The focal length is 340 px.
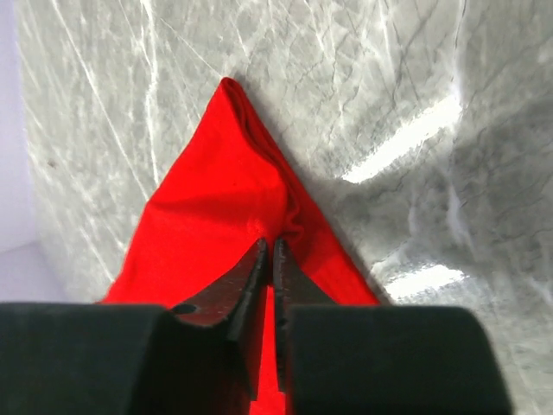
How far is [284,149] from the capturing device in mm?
159

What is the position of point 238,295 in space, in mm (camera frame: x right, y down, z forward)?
(-12, 23, 87)

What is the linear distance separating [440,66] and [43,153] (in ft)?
1.749

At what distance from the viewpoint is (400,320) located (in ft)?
0.109

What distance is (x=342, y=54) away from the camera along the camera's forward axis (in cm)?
12.3

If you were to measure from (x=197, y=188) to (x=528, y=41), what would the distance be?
0.166 metres

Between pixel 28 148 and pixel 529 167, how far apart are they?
63.8 centimetres

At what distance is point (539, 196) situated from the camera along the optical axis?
0.098 metres

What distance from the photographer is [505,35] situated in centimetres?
9.0

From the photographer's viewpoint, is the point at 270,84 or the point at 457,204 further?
the point at 270,84

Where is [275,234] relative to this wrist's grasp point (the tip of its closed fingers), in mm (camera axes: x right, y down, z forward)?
(2, -5, 10)

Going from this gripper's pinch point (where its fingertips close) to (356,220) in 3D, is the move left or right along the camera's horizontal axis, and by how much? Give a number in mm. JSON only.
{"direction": "right", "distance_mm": 37}

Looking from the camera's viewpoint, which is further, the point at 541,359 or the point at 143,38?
the point at 143,38

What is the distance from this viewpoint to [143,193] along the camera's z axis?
28.6 cm

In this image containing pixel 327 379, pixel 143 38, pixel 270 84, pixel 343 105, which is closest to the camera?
pixel 327 379

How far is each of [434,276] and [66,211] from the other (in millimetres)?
538

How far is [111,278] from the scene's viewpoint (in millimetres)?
464

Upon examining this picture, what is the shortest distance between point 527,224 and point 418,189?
0.113 feet

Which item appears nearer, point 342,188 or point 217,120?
point 342,188

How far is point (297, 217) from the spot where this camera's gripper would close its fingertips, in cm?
2.0

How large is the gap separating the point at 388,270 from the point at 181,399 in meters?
0.110

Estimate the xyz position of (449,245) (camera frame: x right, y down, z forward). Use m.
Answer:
(0.060, 0.014, 0.122)

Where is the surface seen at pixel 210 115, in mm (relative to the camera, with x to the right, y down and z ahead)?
(-37, -46, 173)

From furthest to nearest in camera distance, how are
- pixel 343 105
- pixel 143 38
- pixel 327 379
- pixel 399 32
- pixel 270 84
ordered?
pixel 143 38
pixel 270 84
pixel 343 105
pixel 399 32
pixel 327 379

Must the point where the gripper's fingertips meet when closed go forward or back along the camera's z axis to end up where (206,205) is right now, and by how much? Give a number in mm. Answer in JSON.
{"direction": "forward", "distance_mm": 51}

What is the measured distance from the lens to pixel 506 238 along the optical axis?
10.8 cm

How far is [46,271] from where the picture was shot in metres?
0.868
